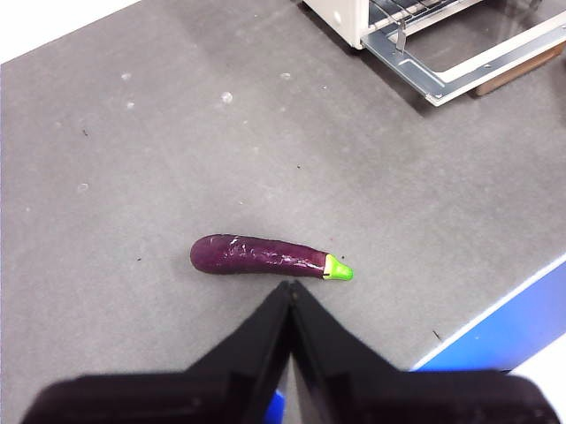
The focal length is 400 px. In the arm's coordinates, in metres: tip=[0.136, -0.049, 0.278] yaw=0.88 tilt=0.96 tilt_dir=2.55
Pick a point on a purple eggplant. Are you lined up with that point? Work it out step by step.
Purple eggplant: at (265, 255)
Where the gripper would land if lowered vertically: below the image
Error right in the image: about -0.059 m
Error up in the image: about 0.144 m
Image right, in the arm's axes = (cos(yaw), sin(yaw)) = (cos(0.88), sin(0.88)) = (0.637, 0.771)
Image up, in the arm's axes = (-sin(yaw), cos(yaw)) = (-0.771, 0.637)
Move = error right * image right + error up * image up = -0.059 * (0.637, 0.771) + 0.144 * (-0.771, 0.637) = (-0.149, 0.046) m
New position = tip + move = (0.136, -0.049) + (-0.149, 0.046) = (-0.013, -0.003) m
Distance to move = sqrt((-0.149)^2 + 0.046^2) = 0.156 m
Lined up (within 0.02 m)? 0.156 >= 0.02, so no
